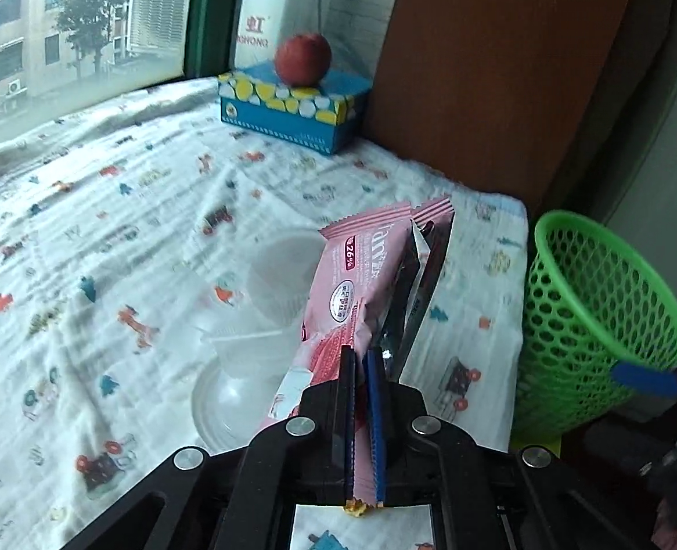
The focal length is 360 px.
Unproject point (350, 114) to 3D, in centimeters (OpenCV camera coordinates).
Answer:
(1.6, -23.2, 48.0)

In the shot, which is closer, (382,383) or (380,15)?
(382,383)

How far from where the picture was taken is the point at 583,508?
0.047m

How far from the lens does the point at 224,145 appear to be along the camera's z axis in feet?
1.590

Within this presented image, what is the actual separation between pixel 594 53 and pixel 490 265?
0.317 m

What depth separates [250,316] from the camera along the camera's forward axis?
0.936ft

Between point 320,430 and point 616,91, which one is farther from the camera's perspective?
point 616,91

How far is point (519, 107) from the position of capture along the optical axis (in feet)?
1.305

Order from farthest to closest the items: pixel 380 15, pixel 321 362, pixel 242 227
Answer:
pixel 380 15, pixel 242 227, pixel 321 362

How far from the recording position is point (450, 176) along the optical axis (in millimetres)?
508

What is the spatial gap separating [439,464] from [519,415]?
0.413 meters

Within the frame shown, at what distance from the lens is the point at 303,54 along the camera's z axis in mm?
435

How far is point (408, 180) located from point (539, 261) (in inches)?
8.39

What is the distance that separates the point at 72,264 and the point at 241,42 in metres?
0.900

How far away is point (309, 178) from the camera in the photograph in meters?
0.448

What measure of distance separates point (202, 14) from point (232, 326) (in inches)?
27.88

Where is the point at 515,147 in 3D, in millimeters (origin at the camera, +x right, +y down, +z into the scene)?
(246, -178, 433)

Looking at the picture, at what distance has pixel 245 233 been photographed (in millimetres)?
356

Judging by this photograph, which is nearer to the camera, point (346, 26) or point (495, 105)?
point (495, 105)

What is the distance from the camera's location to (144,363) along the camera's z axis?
0.772ft

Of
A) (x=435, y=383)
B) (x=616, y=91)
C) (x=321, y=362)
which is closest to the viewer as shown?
(x=321, y=362)

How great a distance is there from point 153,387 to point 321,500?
0.207m

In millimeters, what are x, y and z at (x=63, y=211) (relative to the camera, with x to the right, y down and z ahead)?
(-333, -74, 332)
